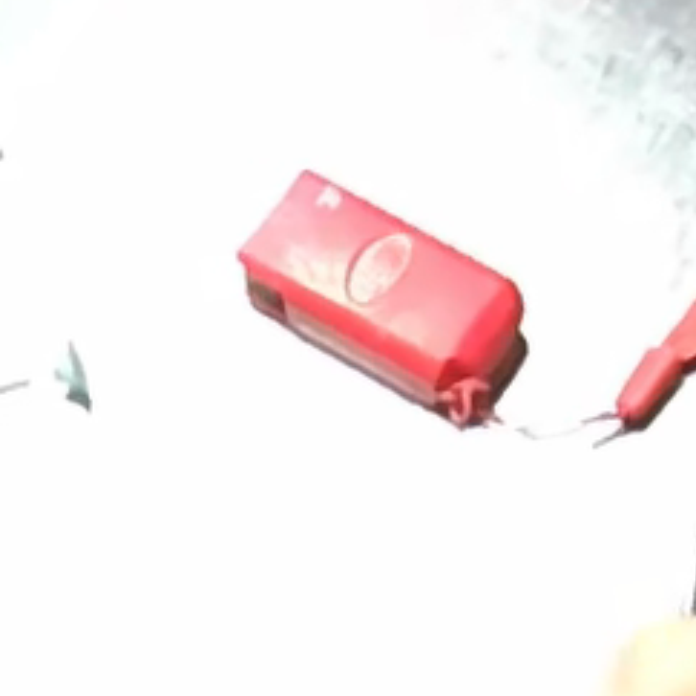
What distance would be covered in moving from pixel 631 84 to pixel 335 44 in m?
0.056

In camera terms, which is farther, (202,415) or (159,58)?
(159,58)

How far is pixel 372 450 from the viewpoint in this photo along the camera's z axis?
26.4 centimetres

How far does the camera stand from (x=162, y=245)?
0.284 meters

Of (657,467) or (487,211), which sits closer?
(657,467)

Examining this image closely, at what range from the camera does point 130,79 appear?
0.302 meters

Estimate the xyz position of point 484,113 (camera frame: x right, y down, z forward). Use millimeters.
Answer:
(25, -43, 296)

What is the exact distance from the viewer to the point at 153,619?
255 millimetres

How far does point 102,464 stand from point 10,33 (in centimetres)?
9.1

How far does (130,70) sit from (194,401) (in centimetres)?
7.0

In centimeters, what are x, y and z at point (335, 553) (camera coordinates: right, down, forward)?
(-0.2, 3.3, 25.8)

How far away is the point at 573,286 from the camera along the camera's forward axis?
0.274 meters

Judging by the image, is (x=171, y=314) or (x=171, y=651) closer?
(x=171, y=651)

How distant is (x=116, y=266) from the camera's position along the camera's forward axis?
0.929ft

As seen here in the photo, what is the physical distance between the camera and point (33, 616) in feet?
0.835

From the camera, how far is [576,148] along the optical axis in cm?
29.0

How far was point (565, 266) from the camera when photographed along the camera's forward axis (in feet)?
0.906

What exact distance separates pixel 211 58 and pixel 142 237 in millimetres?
40

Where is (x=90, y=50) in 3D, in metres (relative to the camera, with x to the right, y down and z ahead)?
(-0.047, -0.055, 0.306)

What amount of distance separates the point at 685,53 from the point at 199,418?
0.371 ft

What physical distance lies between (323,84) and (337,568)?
0.094 metres
